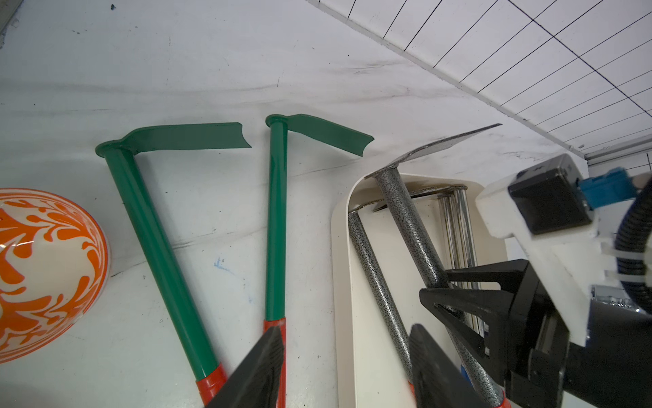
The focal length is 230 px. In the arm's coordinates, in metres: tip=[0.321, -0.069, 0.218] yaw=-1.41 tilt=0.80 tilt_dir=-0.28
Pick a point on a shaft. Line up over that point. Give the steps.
Shaft: at (356, 230)
Going straight down, the gripper lands at: (271, 291)
Error right in the picture ≈ 0.104 m
Error up in the picture ≈ 0.067 m
Picture right, in the arm's axes = (cos(yaw), sin(yaw)) = (cos(-1.41), sin(-1.41)) = (0.160, -0.987)
Picture up, in the arm's axes = (-sin(yaw), cos(yaw)) = (0.987, 0.160)
Move = error right × picture right + error up × picture up = 0.104 × (0.160, -0.987) + 0.067 × (0.987, 0.160) = (0.083, -0.092) m
Target = tip + move = (0.321, -0.069) + (0.083, -0.092) = (0.404, -0.161) m
Length of the move = √(0.083² + (-0.092)²) = 0.124 m
Already lined up (within 0.02 m)? 0.124 ≥ 0.02, so no
